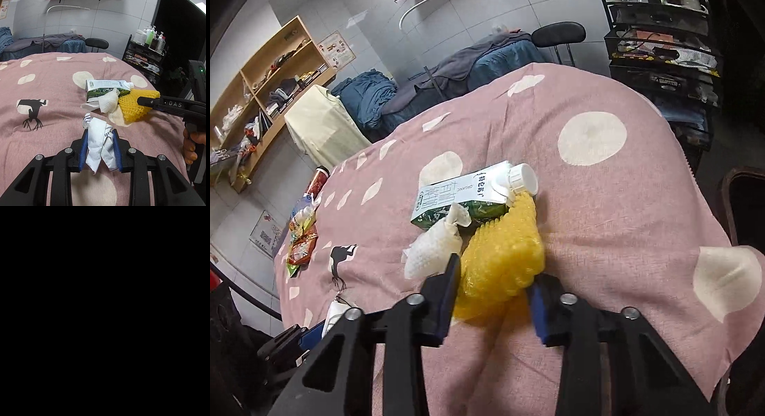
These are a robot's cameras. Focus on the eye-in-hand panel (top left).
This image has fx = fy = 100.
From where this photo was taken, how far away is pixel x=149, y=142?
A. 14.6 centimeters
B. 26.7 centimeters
A
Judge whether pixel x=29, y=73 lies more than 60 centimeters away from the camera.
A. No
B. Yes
A
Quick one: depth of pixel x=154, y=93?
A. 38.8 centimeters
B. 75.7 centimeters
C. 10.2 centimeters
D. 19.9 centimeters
D
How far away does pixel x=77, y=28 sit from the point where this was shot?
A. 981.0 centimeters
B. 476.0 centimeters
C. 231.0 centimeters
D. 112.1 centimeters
D
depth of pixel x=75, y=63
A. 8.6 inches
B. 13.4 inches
B
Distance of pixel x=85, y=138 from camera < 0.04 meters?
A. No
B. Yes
A
